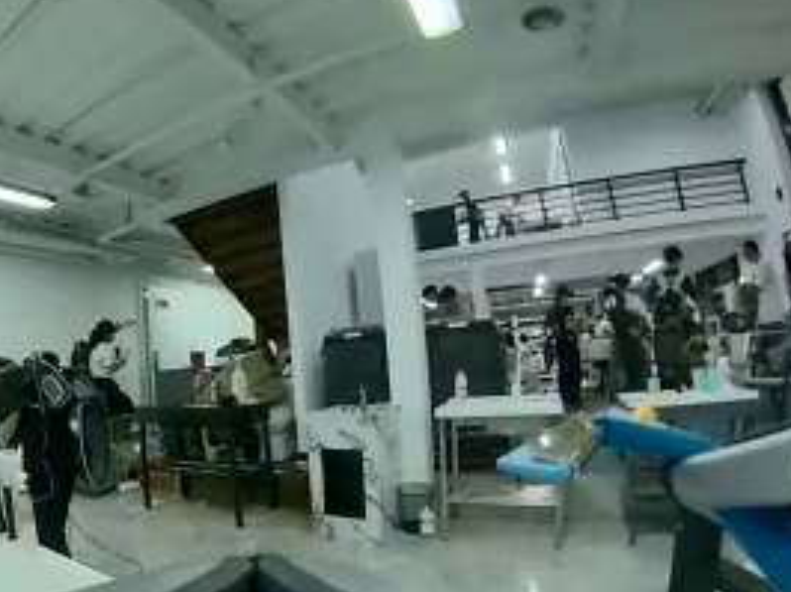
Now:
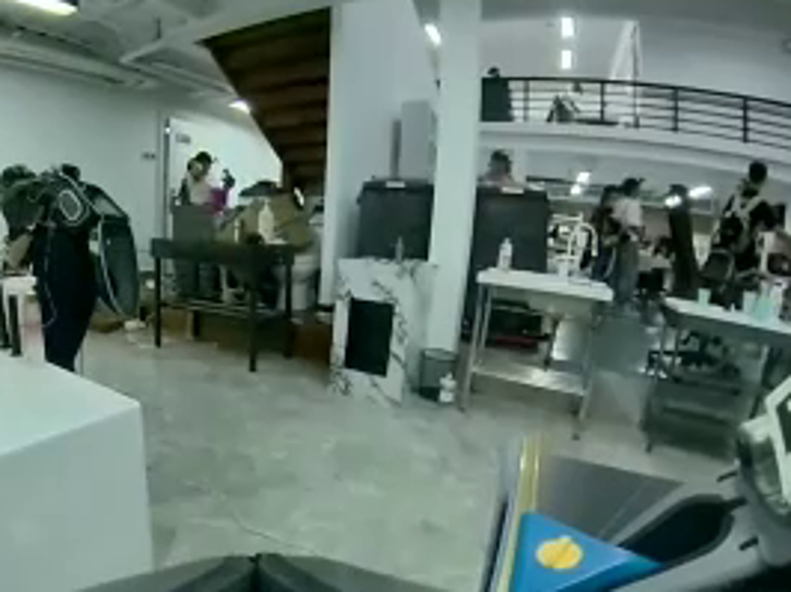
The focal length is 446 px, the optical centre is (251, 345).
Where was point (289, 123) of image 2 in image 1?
[255, 283]
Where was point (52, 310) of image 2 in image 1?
[47, 484]
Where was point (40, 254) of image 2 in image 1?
[29, 436]
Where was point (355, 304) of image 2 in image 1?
[326, 454]
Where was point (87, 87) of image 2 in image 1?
[69, 265]
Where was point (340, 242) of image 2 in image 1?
[309, 394]
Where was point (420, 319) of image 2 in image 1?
[391, 459]
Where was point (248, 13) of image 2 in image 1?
[206, 194]
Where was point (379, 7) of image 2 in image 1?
[318, 176]
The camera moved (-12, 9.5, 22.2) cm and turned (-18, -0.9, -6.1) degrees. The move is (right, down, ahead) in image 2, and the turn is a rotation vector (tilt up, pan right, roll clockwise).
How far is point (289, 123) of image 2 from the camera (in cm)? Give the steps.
In image 1: (255, 283)
Lens distortion: too large to triangulate
Estimated depth ≈ 430.9 cm
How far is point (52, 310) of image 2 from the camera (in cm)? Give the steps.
In image 1: (47, 484)
Lens distortion: too large to triangulate
Estimated depth ≈ 189.9 cm
